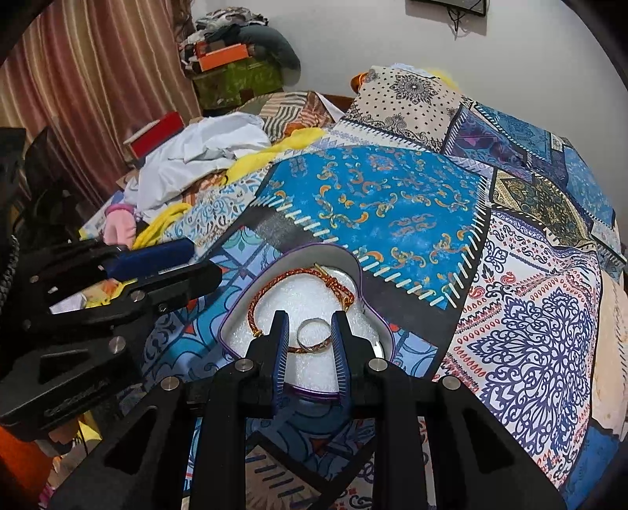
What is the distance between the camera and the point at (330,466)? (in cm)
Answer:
8.7 cm
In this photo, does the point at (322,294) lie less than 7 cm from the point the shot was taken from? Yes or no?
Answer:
no
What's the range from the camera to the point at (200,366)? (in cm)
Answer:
14.8 cm
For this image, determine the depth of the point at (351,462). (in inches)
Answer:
3.3 in
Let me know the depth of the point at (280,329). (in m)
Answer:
0.103 m
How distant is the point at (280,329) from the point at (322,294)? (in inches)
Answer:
2.3 in
